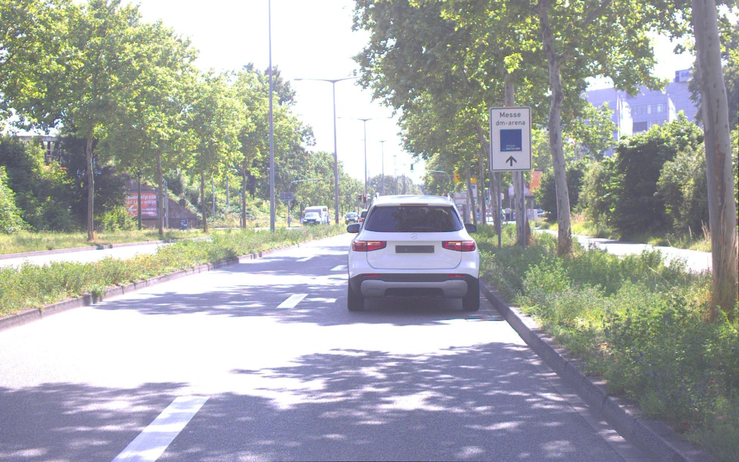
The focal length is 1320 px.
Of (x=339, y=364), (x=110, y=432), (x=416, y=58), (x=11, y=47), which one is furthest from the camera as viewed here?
(x=11, y=47)

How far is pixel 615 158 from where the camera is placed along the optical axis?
61.4 metres

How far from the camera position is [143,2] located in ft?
187

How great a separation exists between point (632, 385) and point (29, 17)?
3634cm

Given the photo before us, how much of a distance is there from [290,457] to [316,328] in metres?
8.09

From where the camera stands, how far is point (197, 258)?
29185mm

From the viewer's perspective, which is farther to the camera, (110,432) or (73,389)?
(73,389)

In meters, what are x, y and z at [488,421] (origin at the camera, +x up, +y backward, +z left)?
(-1.35, -9.17, -0.84)

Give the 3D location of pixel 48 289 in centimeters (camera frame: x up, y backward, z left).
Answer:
(-85, -1778, 430)

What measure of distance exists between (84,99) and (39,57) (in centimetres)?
1330

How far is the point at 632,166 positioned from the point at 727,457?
51478 mm

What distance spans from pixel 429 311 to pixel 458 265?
3.89 feet

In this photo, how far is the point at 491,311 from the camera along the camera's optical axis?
18.0 meters

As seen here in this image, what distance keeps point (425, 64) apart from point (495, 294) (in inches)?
741

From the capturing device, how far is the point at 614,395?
30.5 ft

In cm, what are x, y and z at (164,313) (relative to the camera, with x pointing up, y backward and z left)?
(-116, -1785, 275)

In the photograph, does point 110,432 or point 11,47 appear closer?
point 110,432

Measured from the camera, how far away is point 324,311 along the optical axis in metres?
18.2

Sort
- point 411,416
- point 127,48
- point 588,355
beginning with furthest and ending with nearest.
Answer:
1. point 127,48
2. point 588,355
3. point 411,416

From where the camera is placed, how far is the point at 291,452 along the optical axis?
803cm

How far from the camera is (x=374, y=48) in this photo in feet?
137

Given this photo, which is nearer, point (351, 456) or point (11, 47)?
point (351, 456)

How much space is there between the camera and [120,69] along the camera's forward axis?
185 ft
